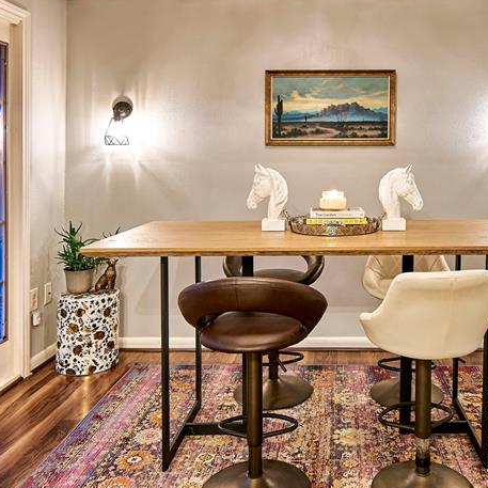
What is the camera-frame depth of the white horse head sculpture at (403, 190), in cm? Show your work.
Edges: (387, 172), (400, 216)
Real span across the view ~ 20.9 cm
Apparent span = sqrt((400 - 387)**2 + (216 - 172)**2) = 46 px
Focal length ~ 550 px
Depth = focal length * real span / apparent span = 550 * 20.9 / 46 = 249.9 cm
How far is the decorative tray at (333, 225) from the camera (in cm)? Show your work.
Edges: (288, 226), (379, 227)
Real span across the view ~ 39.2 cm
Apparent span = sqrt((379 - 288)**2 + (227 - 226)**2) = 91 px
Depth = focal length * real span / apparent span = 550 * 39.2 / 91 = 236.9 cm
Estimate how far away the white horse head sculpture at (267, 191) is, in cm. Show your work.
Edges: (279, 172), (268, 217)
Real span across the view ~ 21.0 cm
Apparent span = sqrt((279 - 268)**2 + (217 - 172)**2) = 46 px
Depth = focal length * real span / apparent span = 550 * 21.0 / 46 = 251.1 cm
